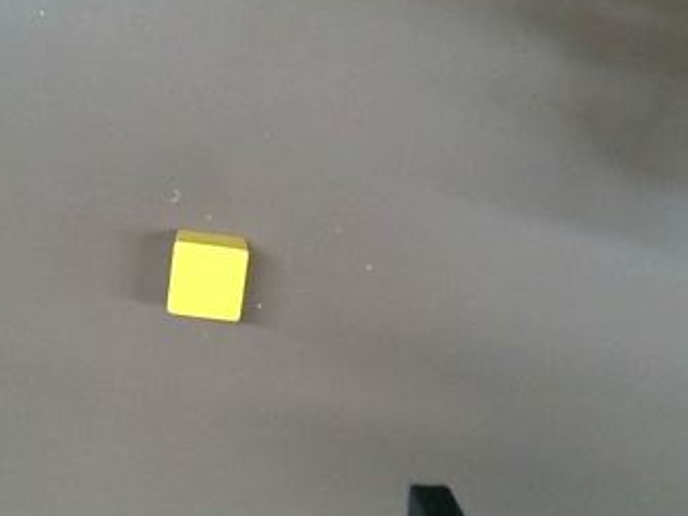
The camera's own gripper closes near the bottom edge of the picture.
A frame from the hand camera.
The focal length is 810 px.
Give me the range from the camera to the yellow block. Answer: About 53.6 centimeters
